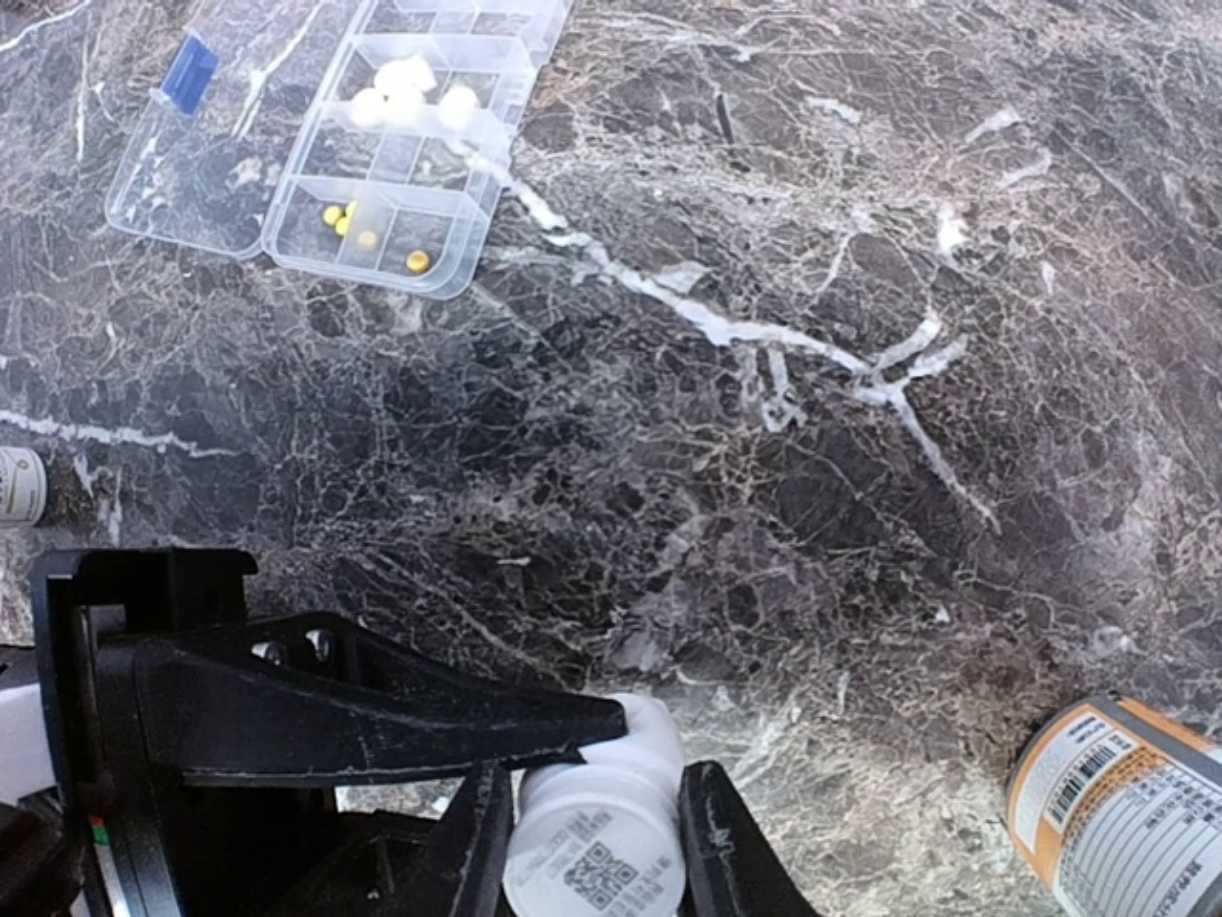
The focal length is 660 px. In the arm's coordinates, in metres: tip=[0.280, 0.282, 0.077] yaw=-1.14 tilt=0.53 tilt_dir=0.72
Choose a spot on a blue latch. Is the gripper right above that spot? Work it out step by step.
Blue latch: pixel (188, 77)
Where the gripper would land: (595, 793)
Offset right in the picture: about -0.154 m
Offset up in the picture: about 0.195 m
Picture right, in the arm's axes = (cos(yaw), sin(yaw)) = (cos(-1.14), sin(-1.14)) = (0.418, -0.909)
Picture up, in the arm's axes = (-sin(yaw), cos(yaw)) = (0.909, 0.418)
Move = offset right * picture right + offset up * picture up = -0.154 * (0.418, -0.909) + 0.195 * (0.909, 0.418) = (0.113, 0.221) m
New position = tip + move = (0.280, 0.282) + (0.113, 0.221) = (0.393, 0.503) m
Distance to move = sqrt(0.113^2 + 0.221^2) = 0.248 m
Lined up (within 0.02 m)? 0.248 >= 0.02, so no
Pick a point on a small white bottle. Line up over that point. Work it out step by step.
Small white bottle: pixel (596, 835)
Where the gripper would land: (595, 793)
Offset right in the picture: about 0.002 m
Offset up in the picture: about 0.000 m
Picture right, in the arm's axes = (cos(yaw), sin(yaw)) = (cos(-1.14), sin(-1.14)) = (0.418, -0.909)
Picture up, in the arm's axes = (-sin(yaw), cos(yaw)) = (0.909, 0.418)
Move = offset right * picture right + offset up * picture up = 0.002 * (0.418, -0.909) + 0.000 * (0.909, 0.418) = (0.001, -0.002) m
New position = tip + move = (0.280, 0.282) + (0.001, -0.002) = (0.281, 0.280) m
Distance to move = sqrt(0.001^2 + (-0.002)^2) = 0.002 m
Lined up before the move (within 0.02 m)? 0.002 < 0.02, so yes
